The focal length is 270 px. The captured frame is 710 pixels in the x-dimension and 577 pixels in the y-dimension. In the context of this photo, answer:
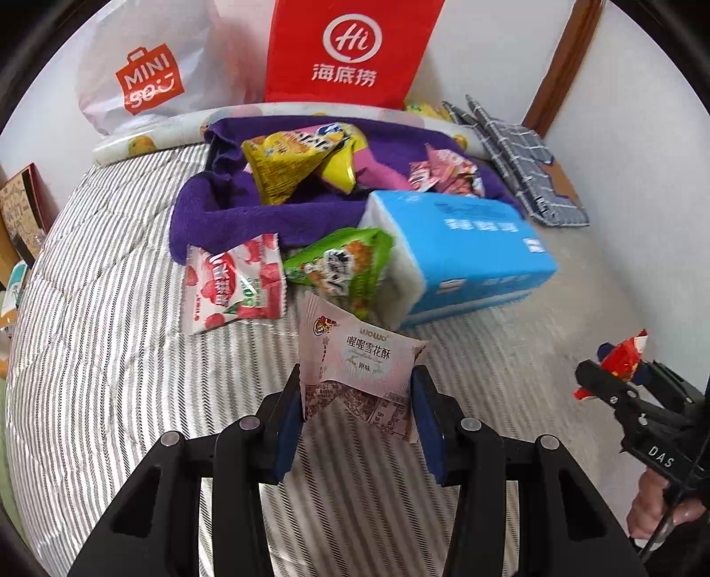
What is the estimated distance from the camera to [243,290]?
15.4 cm

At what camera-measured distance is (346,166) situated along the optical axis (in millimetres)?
207

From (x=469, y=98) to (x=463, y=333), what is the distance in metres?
0.464

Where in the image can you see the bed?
(111, 311)

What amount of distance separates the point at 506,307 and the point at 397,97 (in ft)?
1.192

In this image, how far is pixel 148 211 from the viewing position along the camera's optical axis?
0.197 metres

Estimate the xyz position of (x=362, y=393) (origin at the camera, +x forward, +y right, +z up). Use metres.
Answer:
(0.104, 0.001, -0.036)

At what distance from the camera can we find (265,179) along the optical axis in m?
0.185

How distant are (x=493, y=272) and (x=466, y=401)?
8.7 centimetres

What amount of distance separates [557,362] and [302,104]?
1.391 feet

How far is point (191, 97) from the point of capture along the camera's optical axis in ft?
0.744

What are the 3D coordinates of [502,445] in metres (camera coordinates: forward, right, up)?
(0.061, 0.039, -0.040)

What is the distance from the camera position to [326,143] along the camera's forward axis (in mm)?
193

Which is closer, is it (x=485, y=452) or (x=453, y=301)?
(x=485, y=452)

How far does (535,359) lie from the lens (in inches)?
7.91

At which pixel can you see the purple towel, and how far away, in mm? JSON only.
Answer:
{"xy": [213, 218], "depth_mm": 160}

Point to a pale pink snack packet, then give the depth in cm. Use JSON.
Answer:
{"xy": [360, 369], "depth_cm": 10.5}

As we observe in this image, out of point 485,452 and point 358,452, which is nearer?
point 485,452

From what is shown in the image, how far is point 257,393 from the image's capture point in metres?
0.141

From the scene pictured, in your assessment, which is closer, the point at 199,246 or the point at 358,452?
the point at 358,452
